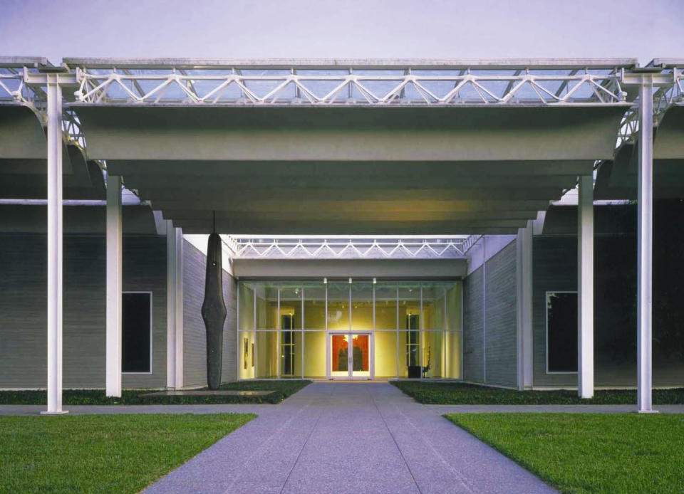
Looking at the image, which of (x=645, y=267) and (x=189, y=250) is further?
(x=189, y=250)

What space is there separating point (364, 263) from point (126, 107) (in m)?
19.6

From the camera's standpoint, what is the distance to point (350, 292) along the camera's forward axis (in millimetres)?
36438

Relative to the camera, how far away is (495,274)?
28.4m

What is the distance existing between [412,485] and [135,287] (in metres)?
18.7

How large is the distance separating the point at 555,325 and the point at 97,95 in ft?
49.4

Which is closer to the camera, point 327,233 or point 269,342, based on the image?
point 327,233

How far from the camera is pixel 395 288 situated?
1441 inches

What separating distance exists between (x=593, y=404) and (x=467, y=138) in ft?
21.1

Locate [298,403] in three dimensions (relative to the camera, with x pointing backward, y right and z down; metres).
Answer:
(-18.89, -1.02, 3.70)

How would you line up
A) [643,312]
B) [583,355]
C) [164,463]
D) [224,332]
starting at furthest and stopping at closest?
[224,332]
[583,355]
[643,312]
[164,463]

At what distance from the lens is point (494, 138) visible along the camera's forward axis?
55.7 feet

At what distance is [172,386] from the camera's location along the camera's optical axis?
24.6 m

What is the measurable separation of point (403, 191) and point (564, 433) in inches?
400

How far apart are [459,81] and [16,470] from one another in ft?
38.6

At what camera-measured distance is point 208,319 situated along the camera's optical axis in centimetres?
2147

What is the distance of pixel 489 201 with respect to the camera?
72.3 ft

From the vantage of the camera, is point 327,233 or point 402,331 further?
point 402,331

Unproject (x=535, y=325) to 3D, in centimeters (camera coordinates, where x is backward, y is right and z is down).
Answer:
(-2448, 591, 241)

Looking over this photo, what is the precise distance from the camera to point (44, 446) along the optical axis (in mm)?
10008

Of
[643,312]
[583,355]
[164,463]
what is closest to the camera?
[164,463]

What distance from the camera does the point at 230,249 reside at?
109 ft

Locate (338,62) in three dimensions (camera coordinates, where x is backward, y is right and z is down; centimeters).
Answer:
(-1616, -8, -373)
